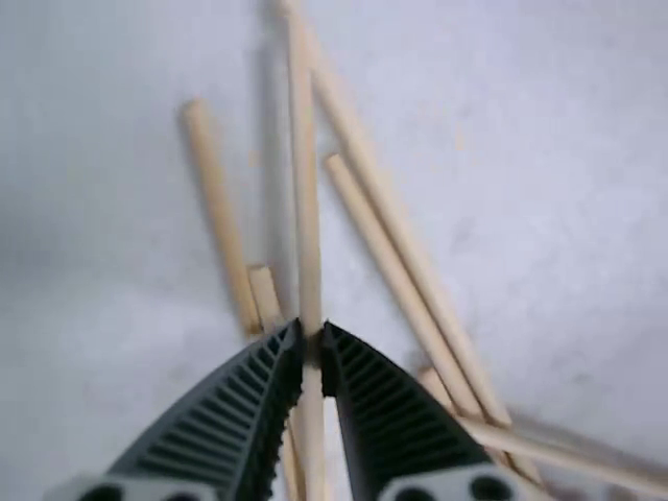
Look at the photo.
Judging by eye, the surface at column 233, row 449 is 8.7 centimeters from the camera.
Judging by eye, the surface at column 108, row 306 is 13.1 centimeters from the camera.
Measured from the camera, the surface at column 597, row 343 is 13.5 centimeters away.
